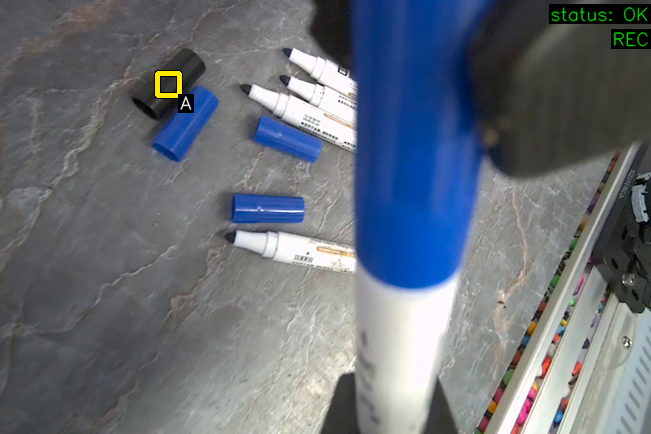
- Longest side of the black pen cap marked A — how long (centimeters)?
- Around 3.5 cm long.
